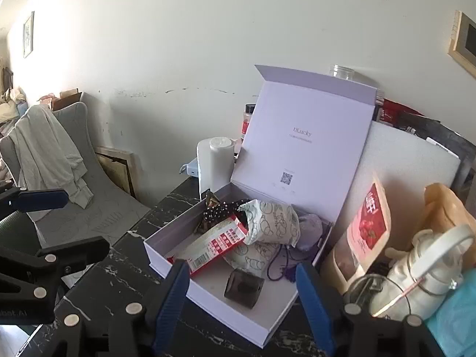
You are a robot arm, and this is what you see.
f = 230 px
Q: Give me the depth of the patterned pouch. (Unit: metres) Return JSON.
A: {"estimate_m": 0.330}
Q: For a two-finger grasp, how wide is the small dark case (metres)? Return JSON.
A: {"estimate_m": 0.049}
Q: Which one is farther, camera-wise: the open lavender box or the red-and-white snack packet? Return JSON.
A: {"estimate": "red-and-white snack packet"}
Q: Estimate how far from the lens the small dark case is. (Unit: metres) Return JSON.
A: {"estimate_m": 0.300}
